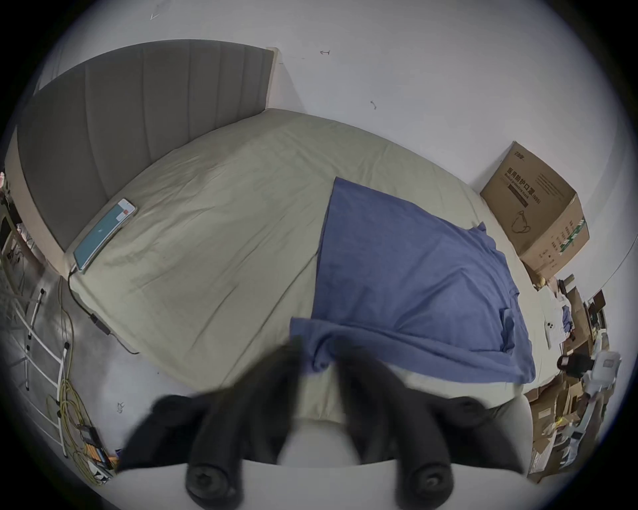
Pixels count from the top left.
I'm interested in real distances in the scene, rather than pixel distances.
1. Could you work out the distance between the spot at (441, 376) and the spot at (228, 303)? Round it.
About 0.30 meters
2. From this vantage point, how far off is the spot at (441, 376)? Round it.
About 0.19 meters
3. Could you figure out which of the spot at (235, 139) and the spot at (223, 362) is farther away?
The spot at (235, 139)
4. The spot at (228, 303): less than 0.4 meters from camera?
Yes
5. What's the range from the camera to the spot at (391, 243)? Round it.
About 0.33 meters
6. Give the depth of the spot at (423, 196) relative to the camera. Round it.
About 0.52 meters
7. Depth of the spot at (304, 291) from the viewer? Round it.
About 0.24 meters
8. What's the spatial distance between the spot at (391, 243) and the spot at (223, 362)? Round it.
About 0.32 meters
